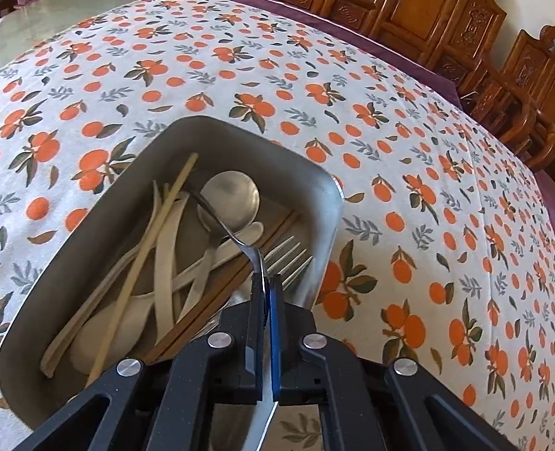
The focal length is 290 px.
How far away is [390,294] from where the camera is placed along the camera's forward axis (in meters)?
0.214

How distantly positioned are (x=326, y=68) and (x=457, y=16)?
95.3cm

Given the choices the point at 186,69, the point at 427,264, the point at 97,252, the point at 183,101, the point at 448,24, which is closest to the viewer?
the point at 97,252

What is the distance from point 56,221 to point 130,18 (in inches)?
16.09

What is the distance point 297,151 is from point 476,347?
259 mm

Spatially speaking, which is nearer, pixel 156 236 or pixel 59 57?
pixel 156 236

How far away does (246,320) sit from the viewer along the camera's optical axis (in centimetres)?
9.3

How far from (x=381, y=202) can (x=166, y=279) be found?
0.204 meters

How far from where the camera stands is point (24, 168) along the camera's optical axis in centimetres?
17.3

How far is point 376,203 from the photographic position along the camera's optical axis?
26.2 cm

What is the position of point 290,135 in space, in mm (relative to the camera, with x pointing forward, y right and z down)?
(278, 13, -89)

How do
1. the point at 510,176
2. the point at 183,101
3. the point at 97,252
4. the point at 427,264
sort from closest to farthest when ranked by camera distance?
1. the point at 97,252
2. the point at 427,264
3. the point at 183,101
4. the point at 510,176

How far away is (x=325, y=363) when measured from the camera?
70mm

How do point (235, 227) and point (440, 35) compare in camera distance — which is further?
point (440, 35)

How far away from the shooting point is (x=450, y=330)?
0.211m

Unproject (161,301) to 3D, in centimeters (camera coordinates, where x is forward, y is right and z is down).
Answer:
(14.4, -6.2, 4.1)

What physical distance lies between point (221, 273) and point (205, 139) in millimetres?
92

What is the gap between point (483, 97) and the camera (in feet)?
2.440

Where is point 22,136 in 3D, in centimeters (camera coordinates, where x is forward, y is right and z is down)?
(18.7, -24.4, -8.3)

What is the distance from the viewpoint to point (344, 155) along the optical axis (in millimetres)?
285

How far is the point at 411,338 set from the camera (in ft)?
0.650

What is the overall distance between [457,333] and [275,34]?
1.657 feet
